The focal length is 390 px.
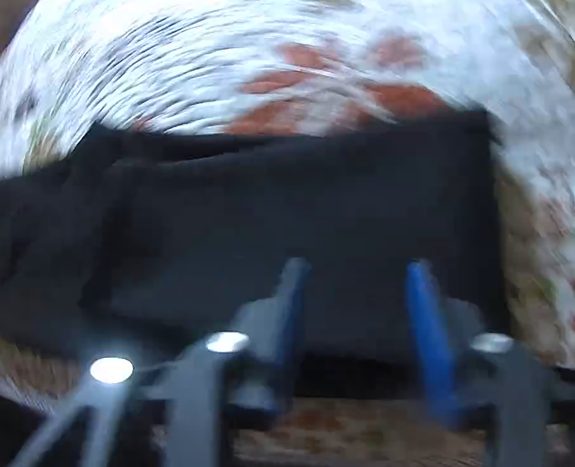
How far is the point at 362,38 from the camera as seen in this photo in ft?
0.949

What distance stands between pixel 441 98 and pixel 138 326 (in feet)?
0.852

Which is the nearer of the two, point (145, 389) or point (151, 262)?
point (145, 389)

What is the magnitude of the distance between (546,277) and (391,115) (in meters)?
0.147

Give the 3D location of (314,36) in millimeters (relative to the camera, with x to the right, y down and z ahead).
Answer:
(20, -174, 314)

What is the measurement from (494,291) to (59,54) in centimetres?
82.4

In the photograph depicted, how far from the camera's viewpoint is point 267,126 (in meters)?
0.292

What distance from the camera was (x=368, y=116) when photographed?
0.256 m

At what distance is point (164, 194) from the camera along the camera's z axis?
27.9 cm

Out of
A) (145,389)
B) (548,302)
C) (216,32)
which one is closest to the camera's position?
(145,389)

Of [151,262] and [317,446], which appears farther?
[151,262]

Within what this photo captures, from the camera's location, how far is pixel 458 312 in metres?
0.089

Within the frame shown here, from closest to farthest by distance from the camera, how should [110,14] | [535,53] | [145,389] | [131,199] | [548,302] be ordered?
1. [145,389]
2. [548,302]
3. [535,53]
4. [131,199]
5. [110,14]

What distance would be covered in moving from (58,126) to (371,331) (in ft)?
1.649

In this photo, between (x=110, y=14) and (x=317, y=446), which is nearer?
(x=317, y=446)

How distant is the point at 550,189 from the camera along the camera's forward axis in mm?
190

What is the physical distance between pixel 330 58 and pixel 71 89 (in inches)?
17.27

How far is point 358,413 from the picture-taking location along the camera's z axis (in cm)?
19.4

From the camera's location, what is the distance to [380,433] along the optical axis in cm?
18.8

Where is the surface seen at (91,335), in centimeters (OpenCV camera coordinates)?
(-15.3, 8.2, 26.8)

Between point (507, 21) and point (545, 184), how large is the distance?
0.481 ft

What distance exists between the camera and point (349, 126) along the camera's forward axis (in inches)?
10.16

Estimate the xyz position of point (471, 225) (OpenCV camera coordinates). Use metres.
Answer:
(0.095, -0.002, 0.186)
